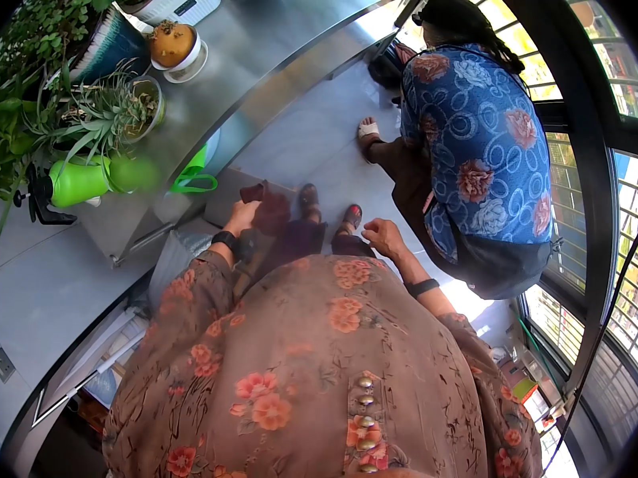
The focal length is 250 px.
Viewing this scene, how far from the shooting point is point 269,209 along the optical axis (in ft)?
1.961

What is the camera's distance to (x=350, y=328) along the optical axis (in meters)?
0.232

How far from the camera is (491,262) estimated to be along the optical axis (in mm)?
427

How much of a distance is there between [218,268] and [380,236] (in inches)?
12.88

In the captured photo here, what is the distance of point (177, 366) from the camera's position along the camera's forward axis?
0.507 ft

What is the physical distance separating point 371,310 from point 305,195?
100.6 cm

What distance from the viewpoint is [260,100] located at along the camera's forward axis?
0.759 m

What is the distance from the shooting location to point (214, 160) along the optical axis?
2.415 feet

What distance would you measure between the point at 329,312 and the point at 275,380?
0.098 m

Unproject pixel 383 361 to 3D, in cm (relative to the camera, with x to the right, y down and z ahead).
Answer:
(5.9, 10.9, 19.5)

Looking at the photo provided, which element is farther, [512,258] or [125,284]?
[125,284]

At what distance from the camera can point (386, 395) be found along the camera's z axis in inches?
6.40

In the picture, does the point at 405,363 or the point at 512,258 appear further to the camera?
the point at 512,258

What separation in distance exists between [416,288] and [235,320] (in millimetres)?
344

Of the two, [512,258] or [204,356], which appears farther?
[512,258]

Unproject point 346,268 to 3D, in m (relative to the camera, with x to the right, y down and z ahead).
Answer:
(0.040, 0.043, 0.355)

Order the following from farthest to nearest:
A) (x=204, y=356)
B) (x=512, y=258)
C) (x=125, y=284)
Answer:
(x=125, y=284) → (x=512, y=258) → (x=204, y=356)

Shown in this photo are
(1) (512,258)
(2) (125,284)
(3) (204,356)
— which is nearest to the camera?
(3) (204,356)

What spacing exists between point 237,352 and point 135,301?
4.312 feet

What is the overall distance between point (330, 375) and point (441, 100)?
0.493m

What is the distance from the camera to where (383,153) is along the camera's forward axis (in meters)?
0.864

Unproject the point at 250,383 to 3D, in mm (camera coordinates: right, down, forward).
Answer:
(-52, 112, 161)

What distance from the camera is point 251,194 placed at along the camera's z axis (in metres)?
0.615
